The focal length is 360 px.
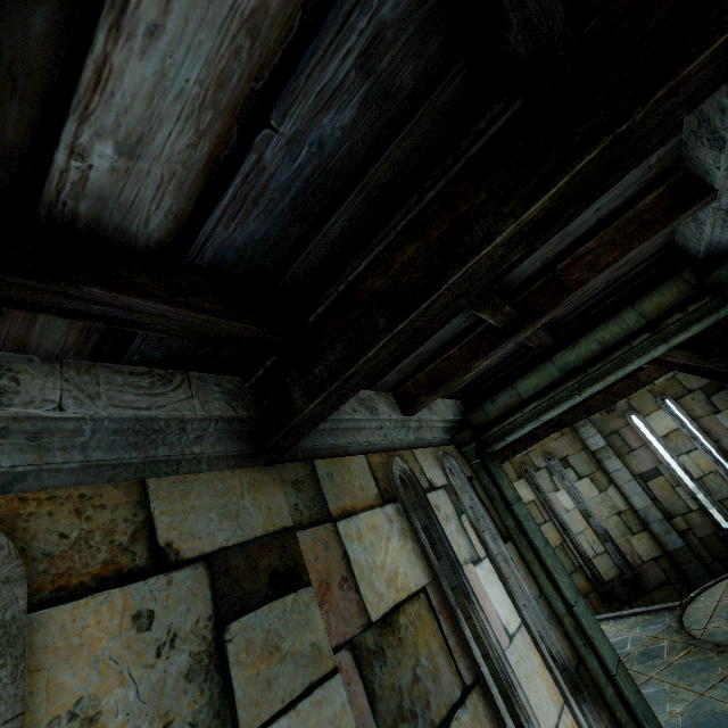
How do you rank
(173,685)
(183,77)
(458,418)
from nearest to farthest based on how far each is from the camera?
(183,77), (173,685), (458,418)

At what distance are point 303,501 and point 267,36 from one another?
2314 millimetres

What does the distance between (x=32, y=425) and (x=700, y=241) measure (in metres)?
4.81

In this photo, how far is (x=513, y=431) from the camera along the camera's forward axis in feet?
14.7

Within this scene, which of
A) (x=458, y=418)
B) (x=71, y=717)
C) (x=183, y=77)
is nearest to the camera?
(x=183, y=77)

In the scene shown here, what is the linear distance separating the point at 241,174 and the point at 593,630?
517 cm

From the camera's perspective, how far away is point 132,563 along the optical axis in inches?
62.5

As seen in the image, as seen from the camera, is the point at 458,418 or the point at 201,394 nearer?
the point at 201,394

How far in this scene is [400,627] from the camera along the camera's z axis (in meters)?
2.34

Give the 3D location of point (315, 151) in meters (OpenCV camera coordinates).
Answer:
(-0.19, -0.83, 1.42)

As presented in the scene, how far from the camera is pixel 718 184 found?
2.36 meters

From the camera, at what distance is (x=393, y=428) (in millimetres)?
3578

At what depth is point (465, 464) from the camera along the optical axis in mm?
4426

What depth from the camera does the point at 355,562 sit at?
2408 millimetres

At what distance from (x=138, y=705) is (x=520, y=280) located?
10.8 feet

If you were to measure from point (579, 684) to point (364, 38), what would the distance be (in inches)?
188

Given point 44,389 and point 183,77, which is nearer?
point 183,77

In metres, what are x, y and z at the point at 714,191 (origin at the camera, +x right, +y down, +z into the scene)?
(2.32, -1.14, 2.41)

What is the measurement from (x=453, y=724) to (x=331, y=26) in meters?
3.43

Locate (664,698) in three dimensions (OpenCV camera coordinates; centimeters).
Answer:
(409, 455, 495)

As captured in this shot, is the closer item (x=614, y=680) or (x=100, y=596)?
(x=100, y=596)

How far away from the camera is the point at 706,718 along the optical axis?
432cm

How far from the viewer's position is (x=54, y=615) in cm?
133
